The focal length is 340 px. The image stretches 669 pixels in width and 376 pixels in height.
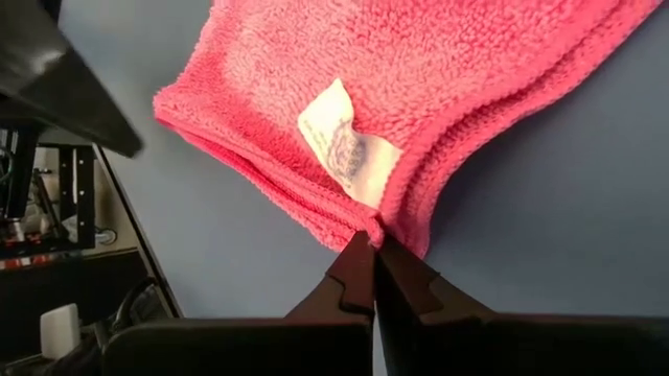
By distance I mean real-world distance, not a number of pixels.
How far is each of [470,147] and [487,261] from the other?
4.1cm

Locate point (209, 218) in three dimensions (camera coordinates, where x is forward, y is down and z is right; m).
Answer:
(0.227, 0.019, -0.082)

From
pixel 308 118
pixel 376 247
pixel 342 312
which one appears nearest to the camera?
pixel 342 312

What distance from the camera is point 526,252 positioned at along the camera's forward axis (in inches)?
4.28

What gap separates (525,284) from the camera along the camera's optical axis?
0.108 meters

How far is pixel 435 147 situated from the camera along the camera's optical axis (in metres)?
0.107

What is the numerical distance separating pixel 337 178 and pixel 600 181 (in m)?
0.081

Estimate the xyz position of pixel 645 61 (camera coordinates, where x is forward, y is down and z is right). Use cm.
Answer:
(9.1, -3.5, 8.5)

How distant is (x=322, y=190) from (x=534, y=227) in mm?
72

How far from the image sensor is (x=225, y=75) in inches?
6.44

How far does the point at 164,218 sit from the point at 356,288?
0.240 metres

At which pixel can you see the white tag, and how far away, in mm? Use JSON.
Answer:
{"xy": [347, 145], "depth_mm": 121}

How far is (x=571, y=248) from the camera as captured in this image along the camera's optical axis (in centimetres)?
10.1

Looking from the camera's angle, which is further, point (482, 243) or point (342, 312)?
point (482, 243)

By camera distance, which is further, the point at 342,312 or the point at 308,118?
the point at 308,118

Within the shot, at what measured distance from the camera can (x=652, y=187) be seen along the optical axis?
90mm

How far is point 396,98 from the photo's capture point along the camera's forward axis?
0.117m

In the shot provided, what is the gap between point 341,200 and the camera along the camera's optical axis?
0.125 m
